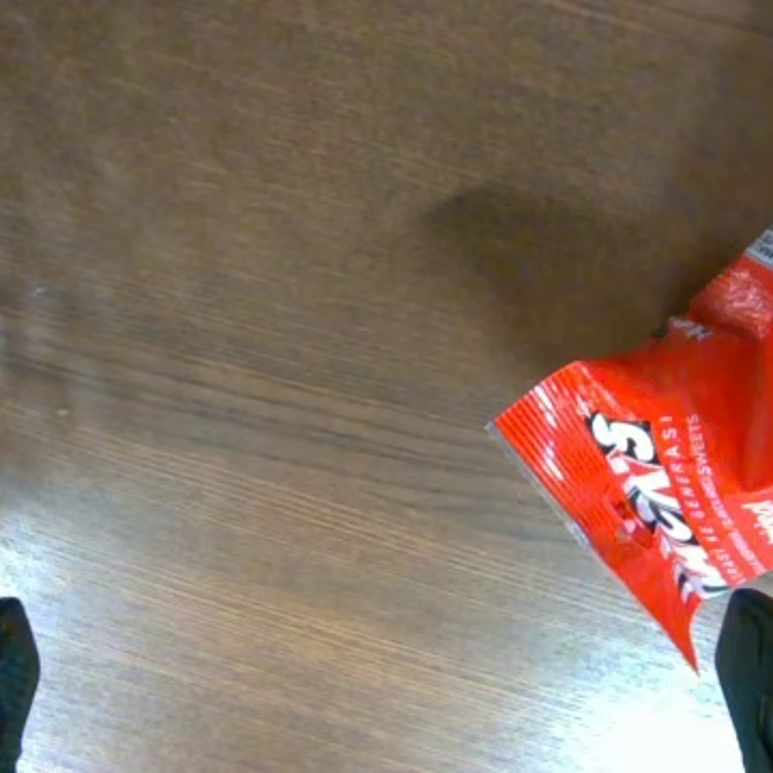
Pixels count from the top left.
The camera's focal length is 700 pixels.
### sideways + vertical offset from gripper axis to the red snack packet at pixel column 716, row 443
right: 8.8 centimeters; down: 2.0 centimeters

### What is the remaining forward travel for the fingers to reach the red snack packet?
approx. 8.6 centimeters

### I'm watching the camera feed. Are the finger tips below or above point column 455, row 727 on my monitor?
above

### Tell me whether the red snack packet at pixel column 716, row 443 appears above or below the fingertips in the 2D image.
above

